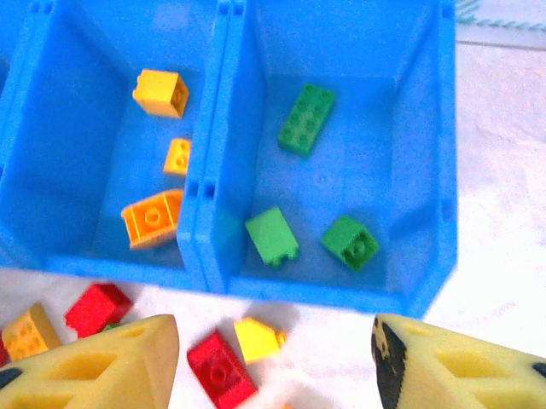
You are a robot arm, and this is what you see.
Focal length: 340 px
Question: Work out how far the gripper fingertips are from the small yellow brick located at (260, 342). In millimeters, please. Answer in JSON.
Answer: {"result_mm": 185}

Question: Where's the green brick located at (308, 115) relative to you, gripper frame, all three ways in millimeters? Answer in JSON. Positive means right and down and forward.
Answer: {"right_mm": 34, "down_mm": -10, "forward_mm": 249}

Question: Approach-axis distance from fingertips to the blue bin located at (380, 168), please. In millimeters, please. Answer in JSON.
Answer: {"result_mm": 228}

